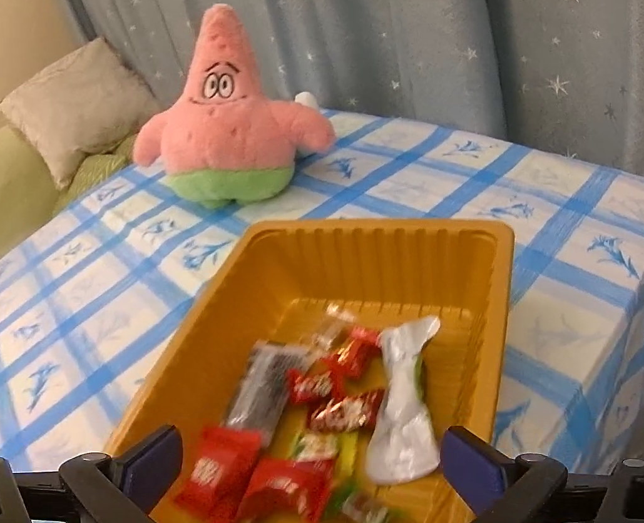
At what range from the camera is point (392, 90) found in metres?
0.843

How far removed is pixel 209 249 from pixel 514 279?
1.055 feet

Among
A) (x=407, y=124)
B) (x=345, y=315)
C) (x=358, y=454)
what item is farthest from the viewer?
(x=407, y=124)

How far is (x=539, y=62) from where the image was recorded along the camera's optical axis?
21.88 inches

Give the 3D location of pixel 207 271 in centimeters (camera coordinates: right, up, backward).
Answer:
(-12.0, -1.0, -48.2)

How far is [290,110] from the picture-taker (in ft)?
1.723

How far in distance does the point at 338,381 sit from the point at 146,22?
129.2cm

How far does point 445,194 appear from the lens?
50.3cm

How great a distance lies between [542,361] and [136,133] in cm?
139.8

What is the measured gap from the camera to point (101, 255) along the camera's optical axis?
58.7cm

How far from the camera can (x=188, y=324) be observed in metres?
0.320

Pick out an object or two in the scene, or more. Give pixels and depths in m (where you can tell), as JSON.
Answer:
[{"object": "black-and-clear packet", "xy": [260, 394]}, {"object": "pink star plush toy", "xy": [226, 139], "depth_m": 0.502}, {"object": "white pouch", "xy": [405, 418], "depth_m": 0.265}, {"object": "golden-yellow plastic tray", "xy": [374, 228], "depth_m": 0.354}]

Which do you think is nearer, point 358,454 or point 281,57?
point 358,454

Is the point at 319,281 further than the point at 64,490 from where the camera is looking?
Yes

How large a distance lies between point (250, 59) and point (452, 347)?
403mm

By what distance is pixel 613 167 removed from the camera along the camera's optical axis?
0.529 metres

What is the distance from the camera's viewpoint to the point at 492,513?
0.220ft

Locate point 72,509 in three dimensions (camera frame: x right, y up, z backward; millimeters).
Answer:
(-49, -47, -72)
